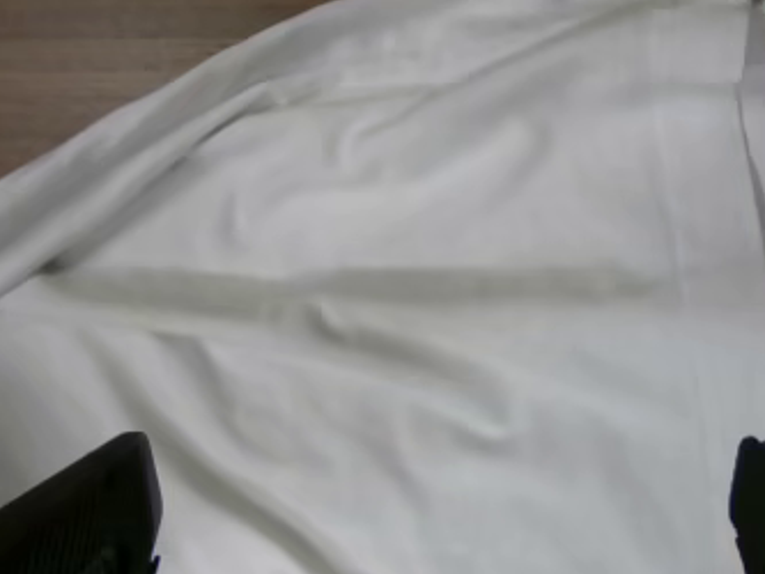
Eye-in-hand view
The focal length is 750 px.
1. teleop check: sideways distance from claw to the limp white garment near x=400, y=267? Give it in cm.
Left by 2.1 centimetres
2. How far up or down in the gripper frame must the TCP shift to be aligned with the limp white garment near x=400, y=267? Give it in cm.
Down by 5.3 centimetres
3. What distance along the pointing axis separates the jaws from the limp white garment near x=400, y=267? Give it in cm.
14.6 centimetres
